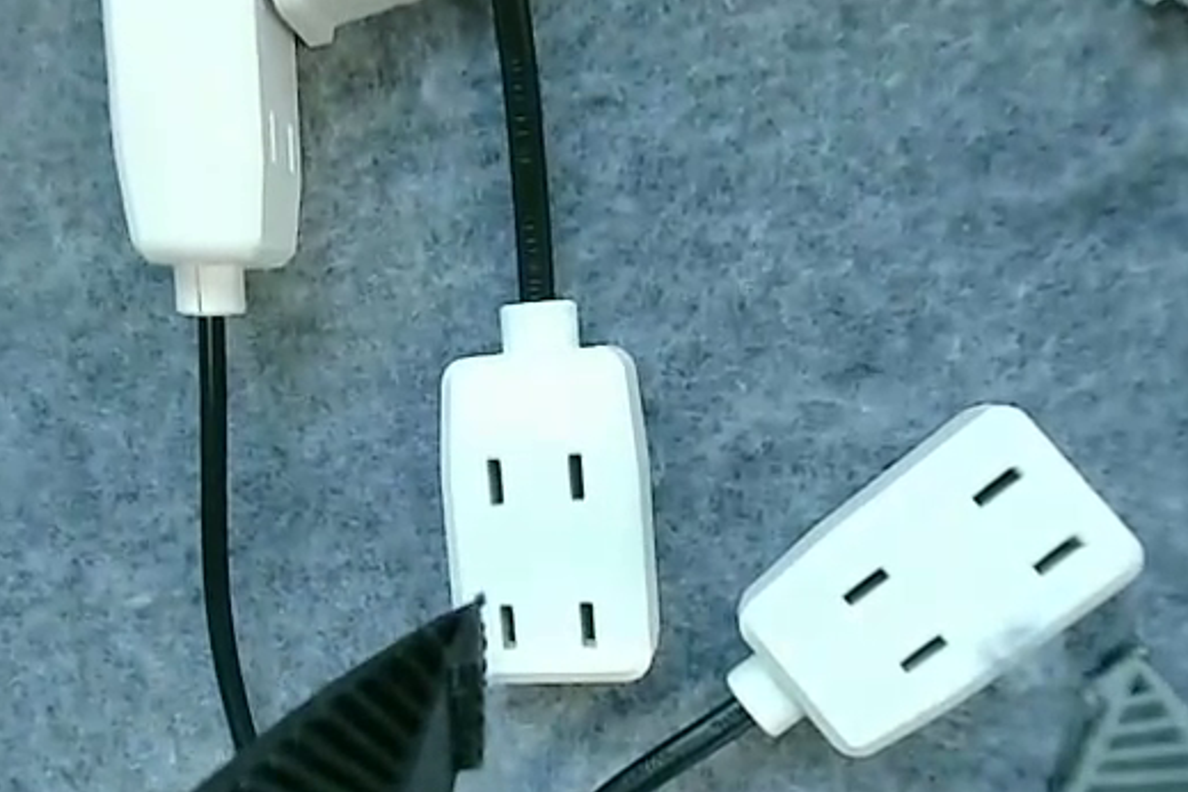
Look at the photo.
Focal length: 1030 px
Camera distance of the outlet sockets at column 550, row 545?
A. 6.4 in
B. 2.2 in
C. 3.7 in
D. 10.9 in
A. 6.4 in
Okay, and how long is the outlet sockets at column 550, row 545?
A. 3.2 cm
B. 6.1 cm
B. 6.1 cm
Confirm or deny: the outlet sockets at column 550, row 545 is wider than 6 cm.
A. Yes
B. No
B. No
